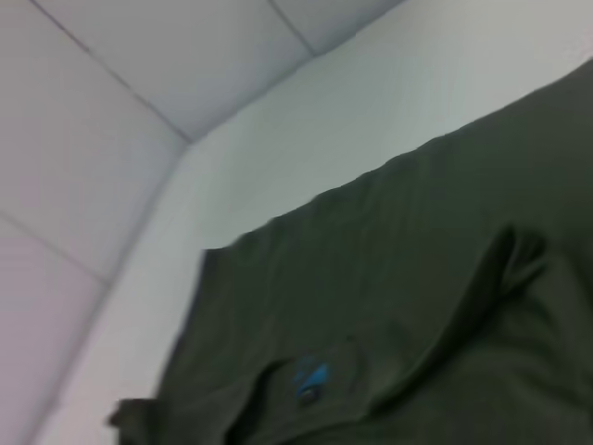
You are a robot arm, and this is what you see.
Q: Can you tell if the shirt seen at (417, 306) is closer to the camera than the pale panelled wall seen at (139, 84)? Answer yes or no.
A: yes
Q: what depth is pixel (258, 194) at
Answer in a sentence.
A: Pixel (258, 194) lies at roughly 75.7 cm from the camera.
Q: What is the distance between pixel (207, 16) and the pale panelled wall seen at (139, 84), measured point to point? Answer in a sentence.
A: The distance of pixel (207, 16) from the pale panelled wall seen at (139, 84) is about 22.6 cm.
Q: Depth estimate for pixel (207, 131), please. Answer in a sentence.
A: The photo places pixel (207, 131) at a depth of 113.7 cm.
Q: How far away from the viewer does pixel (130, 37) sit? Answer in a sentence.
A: From where the picture was taken, pixel (130, 37) is about 100.7 cm away.
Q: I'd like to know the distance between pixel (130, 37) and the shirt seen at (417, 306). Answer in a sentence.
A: In the real scene, pixel (130, 37) and the shirt seen at (417, 306) are separated by 81.0 cm, point to point.
